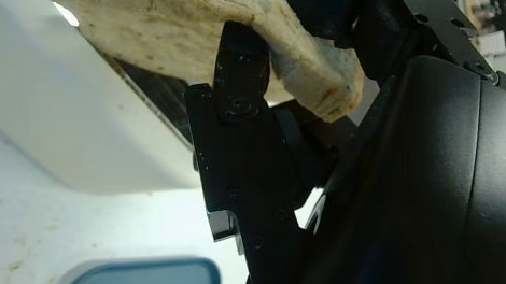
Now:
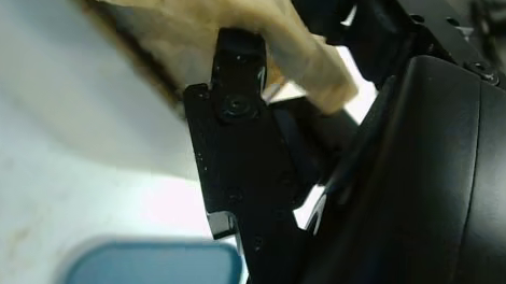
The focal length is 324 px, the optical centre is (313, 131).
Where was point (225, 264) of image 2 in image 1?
[206, 282]
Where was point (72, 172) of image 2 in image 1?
[58, 204]
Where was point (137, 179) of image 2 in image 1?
[118, 205]
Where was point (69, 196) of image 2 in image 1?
[57, 226]
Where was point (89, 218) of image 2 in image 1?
[77, 246]
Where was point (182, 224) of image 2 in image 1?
[163, 246]
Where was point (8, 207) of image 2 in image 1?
[1, 241]
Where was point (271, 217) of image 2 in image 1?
on the gripper
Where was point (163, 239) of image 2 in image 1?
[146, 260]
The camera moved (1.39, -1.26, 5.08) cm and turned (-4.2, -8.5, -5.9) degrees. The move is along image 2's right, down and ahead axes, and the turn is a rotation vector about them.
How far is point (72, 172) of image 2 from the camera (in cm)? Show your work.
In image 1: (58, 204)
Lens distortion: small
With the camera's turn undone = (58, 204) rotated by (4.2, 8.5, 5.9) degrees = (126, 152)
Disparity in x = 126 - 72 = 54 px
Pixels from centre = 126 - 313 = -187 px
Depth = (focal length · move right - pixels from centre · move ahead) / disparity = (324 · 1.39 - (-187) · 5.08) / 54 = (450.36 - (-949.96)) / 54 = 1400.32 / 54 = 25.9 cm
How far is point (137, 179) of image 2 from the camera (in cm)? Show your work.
In image 1: (118, 205)
Lens distortion: small
With the camera's turn undone = (118, 205) rotated by (4.2, 8.5, 5.9) degrees = (176, 160)
Disparity in x = 176 - 137 = 39 px
Pixels from centre = 176 - 313 = -137 px
Depth = (focal length · move right - pixels from centre · move ahead) / disparity = (324 · 1.39 - (-137) · 5.08) / 39 = (450.36 - (-695.96)) / 39 = 1146.32 / 39 = 29.4 cm
